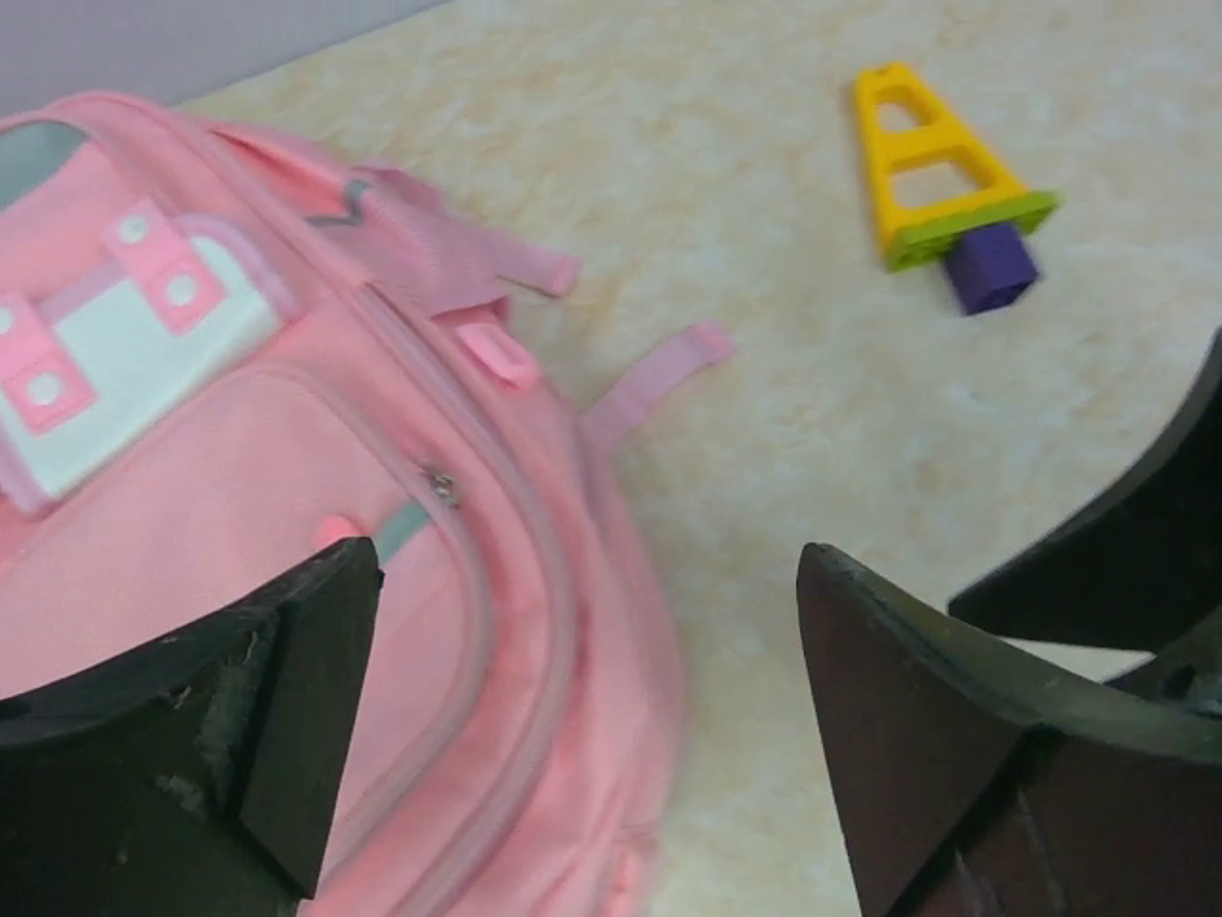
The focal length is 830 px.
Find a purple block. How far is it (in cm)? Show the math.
Location: (991, 268)
Edges: (972, 229), (1006, 304)
Span in pixels = √((1006 - 972)² + (304 - 229)²) = 82 px
Actual span ≈ 4.6 cm
Distance from the camera = focal length × actual span / span in pixels = 830 × 4.6 / 82 = 46.6 cm
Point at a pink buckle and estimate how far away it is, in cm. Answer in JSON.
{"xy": [18, 352], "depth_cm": 29.4}
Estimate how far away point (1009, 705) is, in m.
0.078
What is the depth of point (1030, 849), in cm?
7.1
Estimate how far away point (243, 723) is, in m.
0.094
